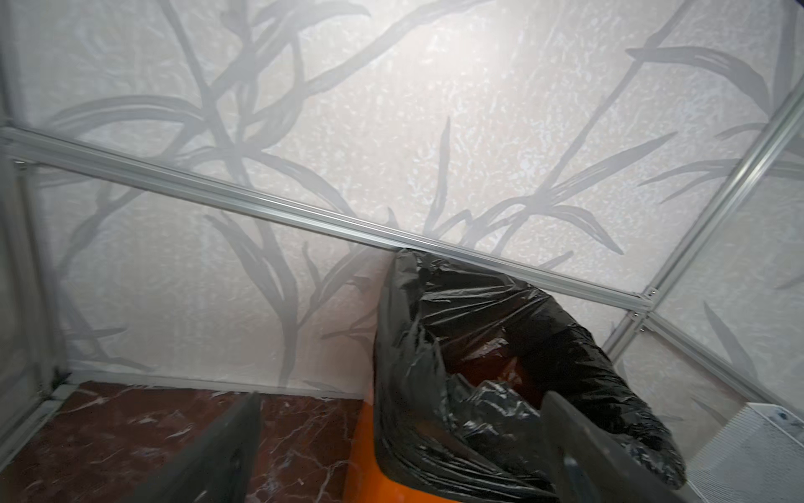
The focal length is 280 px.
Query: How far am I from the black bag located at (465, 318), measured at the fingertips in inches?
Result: 17.3 in
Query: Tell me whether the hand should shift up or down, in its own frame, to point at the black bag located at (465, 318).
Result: down
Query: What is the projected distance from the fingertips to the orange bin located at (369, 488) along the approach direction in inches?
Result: 4.5 in
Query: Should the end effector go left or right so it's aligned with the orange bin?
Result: left
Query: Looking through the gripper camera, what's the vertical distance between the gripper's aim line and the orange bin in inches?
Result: 11.2 in down
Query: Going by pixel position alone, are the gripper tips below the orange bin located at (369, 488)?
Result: no
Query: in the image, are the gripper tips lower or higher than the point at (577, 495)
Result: higher
